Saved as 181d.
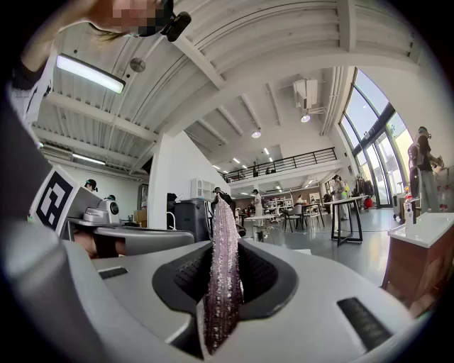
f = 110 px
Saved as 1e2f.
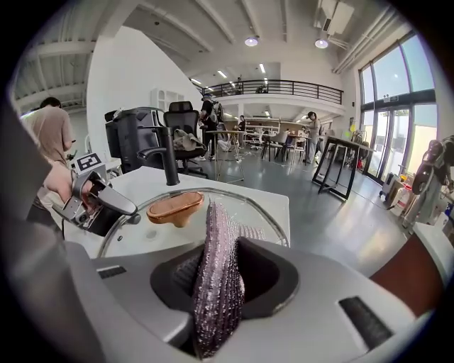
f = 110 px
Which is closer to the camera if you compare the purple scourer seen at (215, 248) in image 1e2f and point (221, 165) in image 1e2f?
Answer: purple scourer seen at (215, 248) in image 1e2f
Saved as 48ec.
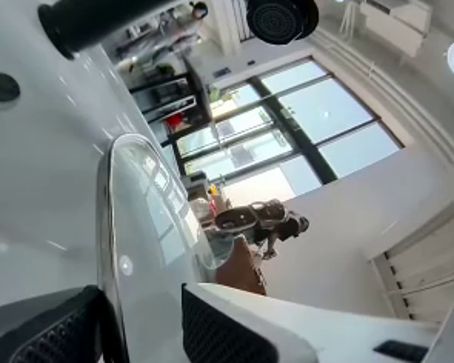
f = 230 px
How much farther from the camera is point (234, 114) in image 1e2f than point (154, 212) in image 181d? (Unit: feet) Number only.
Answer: 10.0
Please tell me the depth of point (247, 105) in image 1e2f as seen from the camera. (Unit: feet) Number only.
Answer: 14.1
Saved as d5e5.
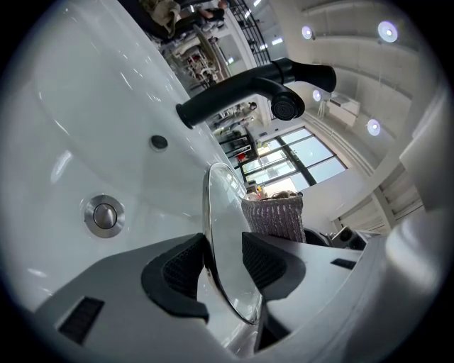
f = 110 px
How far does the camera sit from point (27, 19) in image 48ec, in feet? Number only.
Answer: 0.3
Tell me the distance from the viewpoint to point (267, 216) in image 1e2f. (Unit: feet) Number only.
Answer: 0.6
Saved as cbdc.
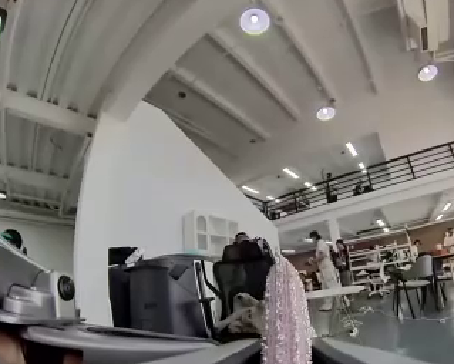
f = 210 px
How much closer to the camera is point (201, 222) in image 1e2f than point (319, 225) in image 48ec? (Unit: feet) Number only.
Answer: 11.3
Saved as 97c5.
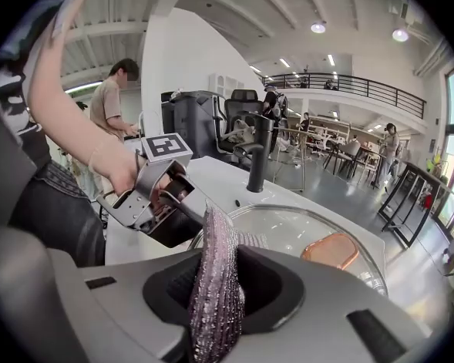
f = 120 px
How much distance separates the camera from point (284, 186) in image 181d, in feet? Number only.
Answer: 18.7
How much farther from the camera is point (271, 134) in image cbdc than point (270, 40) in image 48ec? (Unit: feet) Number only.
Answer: 22.4
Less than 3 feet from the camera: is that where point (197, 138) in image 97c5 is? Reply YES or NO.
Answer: NO.
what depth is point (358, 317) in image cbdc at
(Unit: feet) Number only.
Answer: 7.3
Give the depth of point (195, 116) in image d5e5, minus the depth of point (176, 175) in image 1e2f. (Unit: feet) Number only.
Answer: -0.6
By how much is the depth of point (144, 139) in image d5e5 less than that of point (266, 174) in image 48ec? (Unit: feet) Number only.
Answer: 14.0
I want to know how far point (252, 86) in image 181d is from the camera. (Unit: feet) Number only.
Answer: 3.6
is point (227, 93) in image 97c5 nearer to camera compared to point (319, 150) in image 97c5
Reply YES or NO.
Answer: YES.
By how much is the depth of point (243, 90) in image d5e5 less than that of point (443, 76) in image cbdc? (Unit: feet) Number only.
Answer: 11.7
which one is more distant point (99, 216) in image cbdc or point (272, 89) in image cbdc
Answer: point (272, 89) in image cbdc
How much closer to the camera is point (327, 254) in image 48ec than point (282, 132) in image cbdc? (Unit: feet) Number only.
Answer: 10.5
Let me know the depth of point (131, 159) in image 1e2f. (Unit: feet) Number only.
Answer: 3.5
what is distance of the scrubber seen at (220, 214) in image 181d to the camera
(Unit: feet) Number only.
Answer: 0.3
